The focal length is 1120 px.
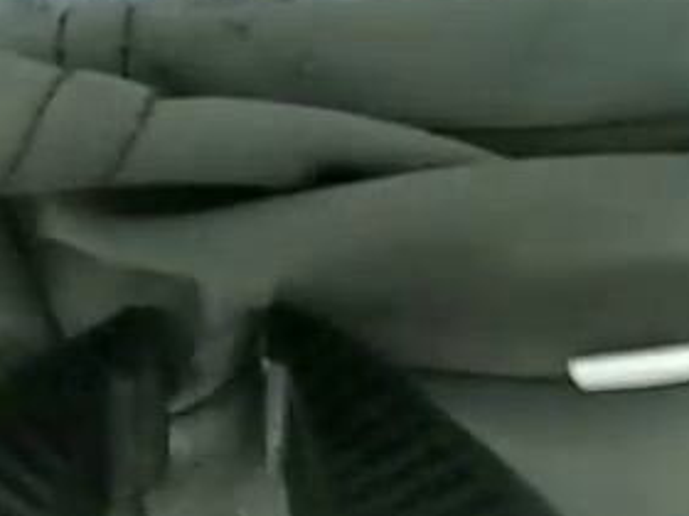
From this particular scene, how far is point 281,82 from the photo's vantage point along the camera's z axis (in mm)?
115

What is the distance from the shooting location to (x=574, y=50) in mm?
115

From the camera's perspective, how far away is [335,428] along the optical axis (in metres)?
0.111

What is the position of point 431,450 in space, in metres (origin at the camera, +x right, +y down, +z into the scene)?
(0.008, 0.018, 0.108)

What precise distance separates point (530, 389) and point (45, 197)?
0.060 m

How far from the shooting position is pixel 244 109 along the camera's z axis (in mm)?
111

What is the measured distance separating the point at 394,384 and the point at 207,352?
2.5 centimetres

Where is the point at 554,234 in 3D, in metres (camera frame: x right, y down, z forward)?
(0.022, -0.003, 0.122)

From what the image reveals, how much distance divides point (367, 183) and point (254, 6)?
0.073 ft

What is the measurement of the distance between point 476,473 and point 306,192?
33 mm

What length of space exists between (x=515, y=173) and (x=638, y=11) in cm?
2.1

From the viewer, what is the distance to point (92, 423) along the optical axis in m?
0.112

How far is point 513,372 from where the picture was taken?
13.5cm

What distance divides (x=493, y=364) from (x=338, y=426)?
0.030 meters

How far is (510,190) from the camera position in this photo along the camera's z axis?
11.8 cm

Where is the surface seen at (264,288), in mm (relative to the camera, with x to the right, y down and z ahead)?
(-9, 3, 126)

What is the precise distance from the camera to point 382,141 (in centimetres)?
11.5

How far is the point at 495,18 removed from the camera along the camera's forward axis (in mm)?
116
